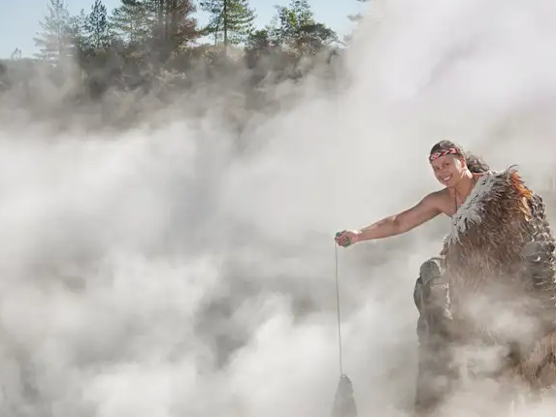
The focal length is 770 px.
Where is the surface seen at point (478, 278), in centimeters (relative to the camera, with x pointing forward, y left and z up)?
(442, -113, -40)

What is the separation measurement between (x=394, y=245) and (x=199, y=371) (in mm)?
3309

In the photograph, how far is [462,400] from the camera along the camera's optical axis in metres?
4.72

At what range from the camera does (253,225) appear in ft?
31.1

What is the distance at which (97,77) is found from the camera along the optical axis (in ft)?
75.6

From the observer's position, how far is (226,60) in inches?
1190

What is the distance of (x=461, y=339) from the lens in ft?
15.4

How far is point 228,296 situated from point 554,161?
5.45m

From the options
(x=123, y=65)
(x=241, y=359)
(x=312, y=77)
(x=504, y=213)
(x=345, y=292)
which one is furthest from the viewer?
(x=123, y=65)

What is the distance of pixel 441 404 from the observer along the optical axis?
482cm

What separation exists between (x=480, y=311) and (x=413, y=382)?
6.99ft

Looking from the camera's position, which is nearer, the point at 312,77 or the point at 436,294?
the point at 436,294

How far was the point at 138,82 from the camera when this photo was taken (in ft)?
81.1

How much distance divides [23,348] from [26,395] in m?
0.56

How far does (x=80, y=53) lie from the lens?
29.2 meters

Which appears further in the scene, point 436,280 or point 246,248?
point 246,248

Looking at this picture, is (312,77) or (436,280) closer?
(436,280)

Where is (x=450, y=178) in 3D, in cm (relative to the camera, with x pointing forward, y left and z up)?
(432, -94, 16)

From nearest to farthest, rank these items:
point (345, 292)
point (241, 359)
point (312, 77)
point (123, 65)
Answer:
point (241, 359)
point (345, 292)
point (312, 77)
point (123, 65)

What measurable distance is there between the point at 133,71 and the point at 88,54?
2.99 metres

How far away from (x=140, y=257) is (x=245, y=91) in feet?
27.0

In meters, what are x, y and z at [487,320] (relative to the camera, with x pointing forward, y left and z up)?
(4.53, -1.21, -0.65)

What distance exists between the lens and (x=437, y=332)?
4811mm
